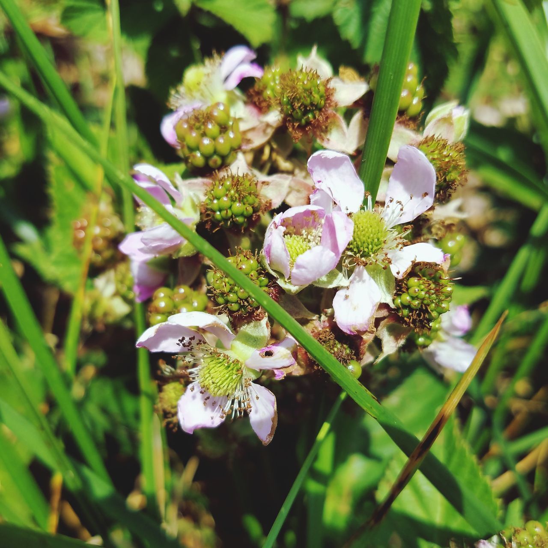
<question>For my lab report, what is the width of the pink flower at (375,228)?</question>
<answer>0.030 m.</answer>
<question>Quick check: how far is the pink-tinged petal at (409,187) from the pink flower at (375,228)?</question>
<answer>0.009 m.</answer>
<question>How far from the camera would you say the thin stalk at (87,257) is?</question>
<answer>0.161 m.</answer>
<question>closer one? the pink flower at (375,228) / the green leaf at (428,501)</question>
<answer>The pink flower.</answer>
